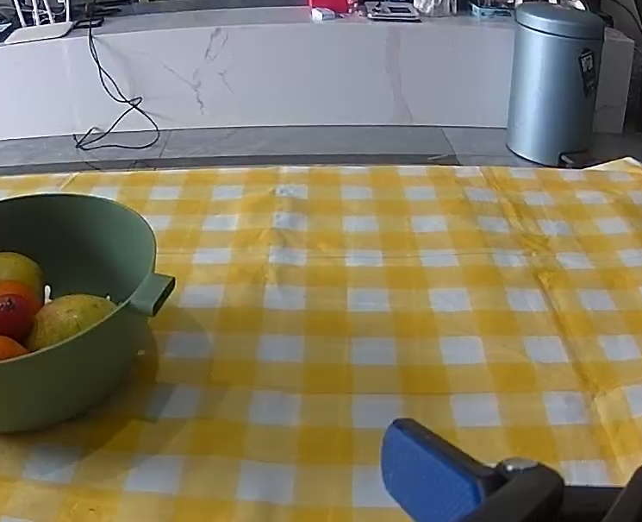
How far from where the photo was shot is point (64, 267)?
1.501ft

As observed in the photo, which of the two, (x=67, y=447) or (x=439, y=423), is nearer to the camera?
(x=67, y=447)

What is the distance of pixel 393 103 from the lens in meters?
1.812

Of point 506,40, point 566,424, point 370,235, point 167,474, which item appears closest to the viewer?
point 167,474

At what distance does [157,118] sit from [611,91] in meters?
1.365

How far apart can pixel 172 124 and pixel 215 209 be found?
4.291ft

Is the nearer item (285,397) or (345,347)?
(285,397)

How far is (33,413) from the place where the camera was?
0.328m

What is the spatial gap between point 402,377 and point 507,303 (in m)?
0.119

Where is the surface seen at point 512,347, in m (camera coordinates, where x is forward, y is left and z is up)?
(0.436, -0.135, -0.058)

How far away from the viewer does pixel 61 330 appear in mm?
351

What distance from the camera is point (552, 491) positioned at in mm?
87

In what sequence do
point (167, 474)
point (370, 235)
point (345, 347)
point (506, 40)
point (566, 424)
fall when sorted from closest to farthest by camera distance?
point (167, 474) < point (566, 424) < point (345, 347) < point (370, 235) < point (506, 40)

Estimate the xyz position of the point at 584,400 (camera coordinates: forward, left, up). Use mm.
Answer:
(390, -175, -87)

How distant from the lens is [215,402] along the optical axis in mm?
386

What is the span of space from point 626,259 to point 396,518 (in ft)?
1.112

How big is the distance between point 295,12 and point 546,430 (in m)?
1.652

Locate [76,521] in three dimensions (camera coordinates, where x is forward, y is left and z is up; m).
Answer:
(0.305, 0.124, -0.139)

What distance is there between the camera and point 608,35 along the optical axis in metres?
1.718

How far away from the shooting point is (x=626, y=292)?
0.489m

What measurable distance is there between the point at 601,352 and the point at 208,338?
28.1 centimetres

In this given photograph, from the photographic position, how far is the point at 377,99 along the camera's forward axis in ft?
5.922

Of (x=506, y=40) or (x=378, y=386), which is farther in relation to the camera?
(x=506, y=40)
